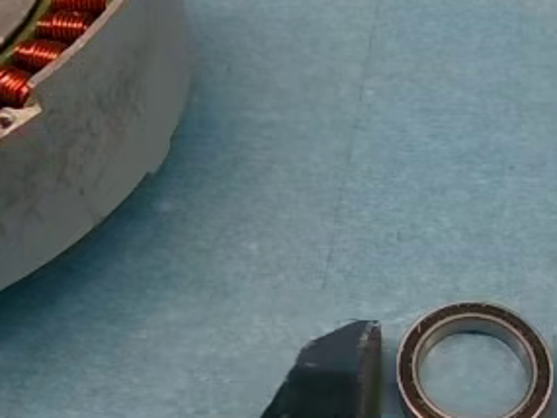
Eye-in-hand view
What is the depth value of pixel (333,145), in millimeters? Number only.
136
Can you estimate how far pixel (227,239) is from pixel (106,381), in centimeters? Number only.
3
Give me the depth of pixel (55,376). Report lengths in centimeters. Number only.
11
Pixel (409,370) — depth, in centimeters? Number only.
10
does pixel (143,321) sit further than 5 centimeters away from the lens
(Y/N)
Y
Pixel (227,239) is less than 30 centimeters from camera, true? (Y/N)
Y
